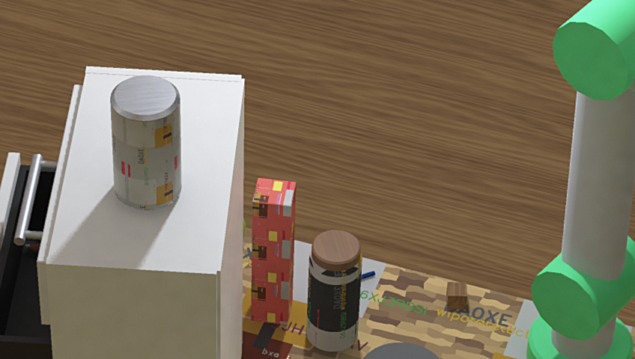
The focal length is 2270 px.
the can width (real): 0.06 m
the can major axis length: 0.13 m
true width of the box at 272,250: 0.05 m
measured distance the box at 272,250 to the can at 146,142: 0.47 m
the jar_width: 0.06 m
